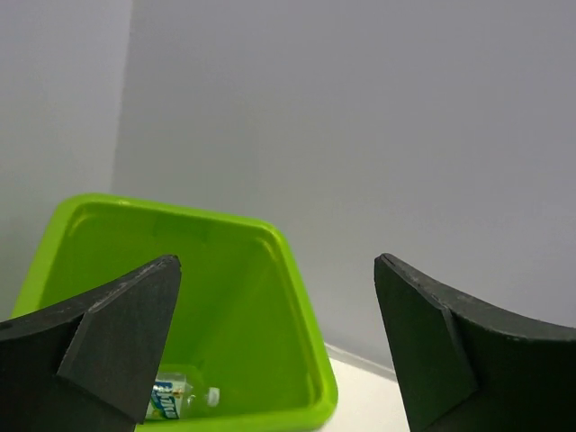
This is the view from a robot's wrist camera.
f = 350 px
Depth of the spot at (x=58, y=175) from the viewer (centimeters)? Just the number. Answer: 55.0
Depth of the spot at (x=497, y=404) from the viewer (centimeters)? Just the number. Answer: 6.6
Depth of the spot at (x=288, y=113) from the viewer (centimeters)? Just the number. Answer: 61.1
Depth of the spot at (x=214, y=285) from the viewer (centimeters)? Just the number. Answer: 59.5
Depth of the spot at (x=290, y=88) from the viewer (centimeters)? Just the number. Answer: 59.0
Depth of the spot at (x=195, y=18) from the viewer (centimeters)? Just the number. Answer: 55.5
